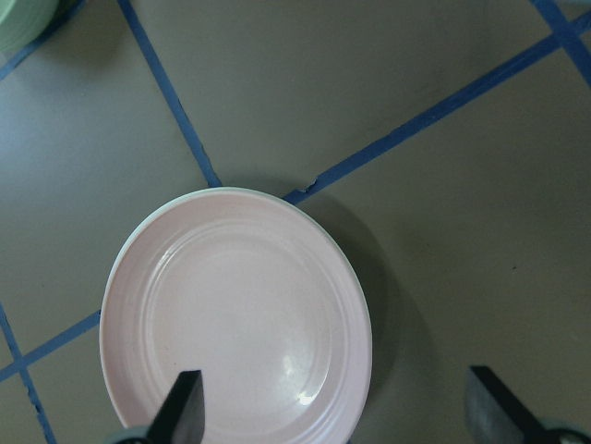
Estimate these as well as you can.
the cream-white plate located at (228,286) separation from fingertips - 16.6 centimetres
